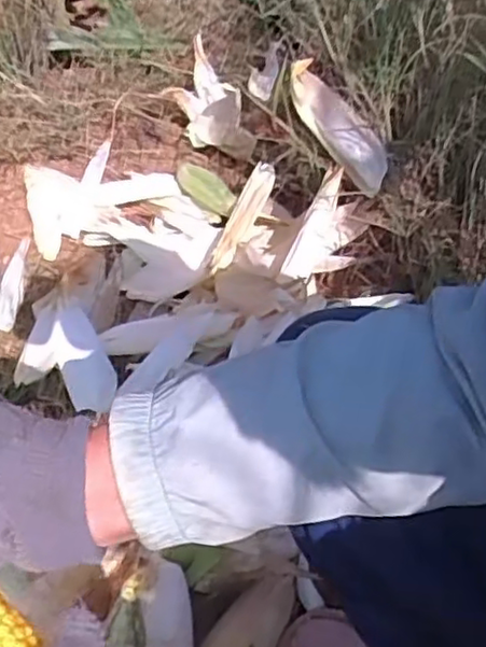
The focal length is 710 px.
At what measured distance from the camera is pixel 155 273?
1.002 meters

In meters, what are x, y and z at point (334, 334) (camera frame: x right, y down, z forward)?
(0.044, 0.005, 0.342)

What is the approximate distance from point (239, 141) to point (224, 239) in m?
0.305

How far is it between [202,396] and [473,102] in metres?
0.778

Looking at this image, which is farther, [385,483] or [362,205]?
[362,205]

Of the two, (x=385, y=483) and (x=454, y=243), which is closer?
(x=385, y=483)

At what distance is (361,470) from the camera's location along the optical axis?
324 millimetres

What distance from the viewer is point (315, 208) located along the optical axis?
3.079 ft

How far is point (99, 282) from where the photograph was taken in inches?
39.97

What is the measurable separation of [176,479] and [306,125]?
0.782 metres

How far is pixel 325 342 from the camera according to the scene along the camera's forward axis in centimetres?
33.9

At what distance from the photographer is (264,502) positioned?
32.0 centimetres

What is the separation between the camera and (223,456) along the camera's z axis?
0.310m

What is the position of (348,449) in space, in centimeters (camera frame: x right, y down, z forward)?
(4.7, 5.6, 31.9)

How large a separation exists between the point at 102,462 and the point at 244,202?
77.9cm

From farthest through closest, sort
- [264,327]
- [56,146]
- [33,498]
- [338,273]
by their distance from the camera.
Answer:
[56,146], [338,273], [264,327], [33,498]

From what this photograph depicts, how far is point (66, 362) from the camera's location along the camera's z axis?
0.809 metres

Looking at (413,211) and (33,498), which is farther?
(413,211)

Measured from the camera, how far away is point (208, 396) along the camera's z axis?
1.039 feet

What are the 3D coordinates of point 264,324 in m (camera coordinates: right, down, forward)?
(0.027, 0.001, 0.895)

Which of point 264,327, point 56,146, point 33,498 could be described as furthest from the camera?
point 56,146

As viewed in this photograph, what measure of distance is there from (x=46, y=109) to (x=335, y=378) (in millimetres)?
1058

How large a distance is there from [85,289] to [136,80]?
55.7 centimetres
